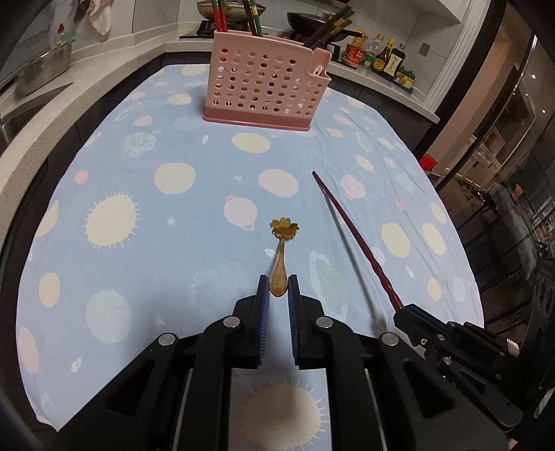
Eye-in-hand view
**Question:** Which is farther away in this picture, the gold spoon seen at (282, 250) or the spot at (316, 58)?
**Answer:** I'd go with the spot at (316, 58).

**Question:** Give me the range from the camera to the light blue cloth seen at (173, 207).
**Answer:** 194mm.

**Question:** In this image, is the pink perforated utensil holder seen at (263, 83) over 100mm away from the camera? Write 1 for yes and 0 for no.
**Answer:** 1

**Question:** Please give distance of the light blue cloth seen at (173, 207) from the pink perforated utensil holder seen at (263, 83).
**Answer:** roughly 212mm

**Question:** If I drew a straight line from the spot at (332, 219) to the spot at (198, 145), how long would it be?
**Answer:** ~194mm

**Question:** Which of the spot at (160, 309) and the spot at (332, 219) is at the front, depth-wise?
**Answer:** The spot at (160, 309) is closer to the camera.

